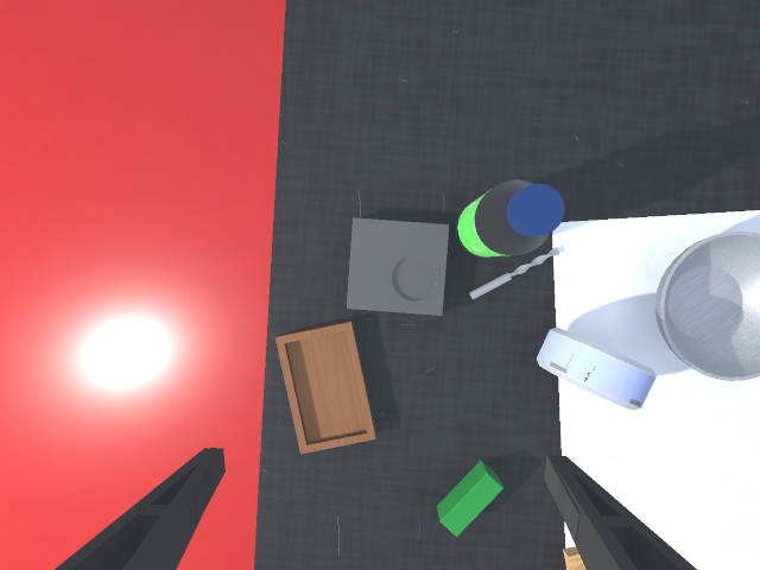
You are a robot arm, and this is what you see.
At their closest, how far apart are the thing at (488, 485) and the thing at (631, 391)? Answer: 4.1 inches
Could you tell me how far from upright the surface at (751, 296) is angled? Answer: 55 degrees
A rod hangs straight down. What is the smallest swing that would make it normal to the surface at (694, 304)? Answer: 0 degrees
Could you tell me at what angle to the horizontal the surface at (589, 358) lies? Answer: 33 degrees
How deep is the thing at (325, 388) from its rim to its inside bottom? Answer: 0.3 inches
